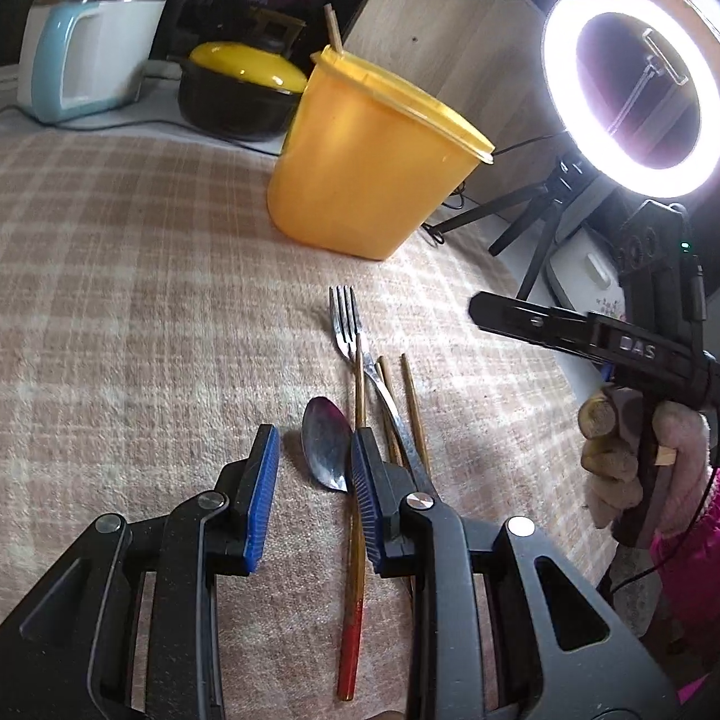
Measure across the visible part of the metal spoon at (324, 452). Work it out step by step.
Physical span ≈ 4.5 cm
Edges: (322, 485), (328, 399)
Span in the image = √((328 - 322)² + (485 - 399)²) = 86 px
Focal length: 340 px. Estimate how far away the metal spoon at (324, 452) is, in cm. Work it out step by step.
Distance = focal length · physical span / span in the image = 340 · 4.5 / 86 = 17.8 cm
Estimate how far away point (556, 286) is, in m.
0.511
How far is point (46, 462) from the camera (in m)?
0.112
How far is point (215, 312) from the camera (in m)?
0.195
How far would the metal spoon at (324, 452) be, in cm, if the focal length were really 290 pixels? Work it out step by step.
Distance = focal length · physical span / span in the image = 290 · 4.5 / 86 = 15.2 cm
